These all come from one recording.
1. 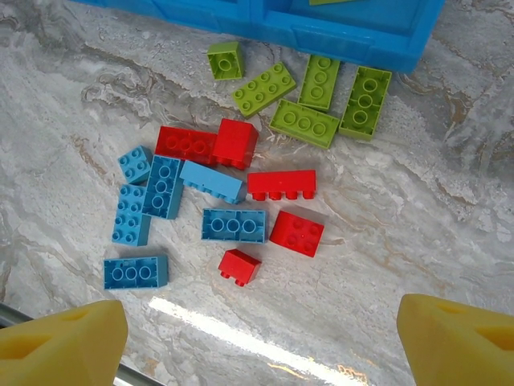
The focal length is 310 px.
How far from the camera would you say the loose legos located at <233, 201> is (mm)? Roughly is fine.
305 mm
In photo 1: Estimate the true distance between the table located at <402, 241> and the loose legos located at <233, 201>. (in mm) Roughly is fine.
163 mm
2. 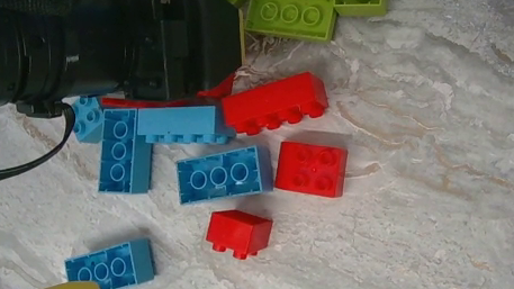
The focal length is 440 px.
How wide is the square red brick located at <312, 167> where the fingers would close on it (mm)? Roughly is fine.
44 mm
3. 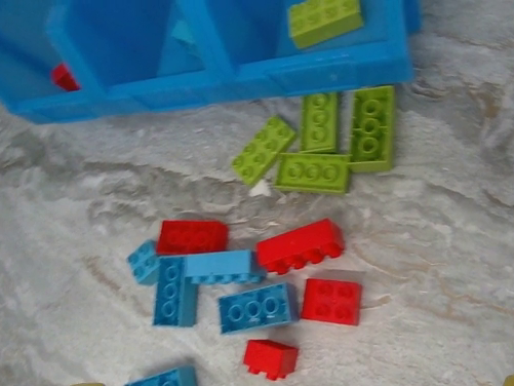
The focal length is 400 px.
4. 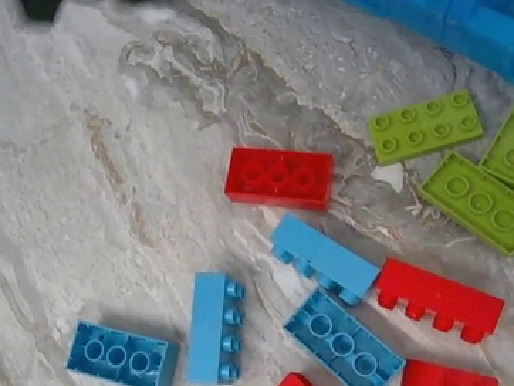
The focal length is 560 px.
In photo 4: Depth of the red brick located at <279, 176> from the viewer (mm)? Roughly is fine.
346 mm
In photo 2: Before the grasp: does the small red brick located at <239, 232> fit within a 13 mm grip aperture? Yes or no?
No
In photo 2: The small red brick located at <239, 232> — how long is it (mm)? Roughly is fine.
41 mm
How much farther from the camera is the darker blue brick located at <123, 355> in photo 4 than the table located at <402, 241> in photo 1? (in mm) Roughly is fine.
58 mm
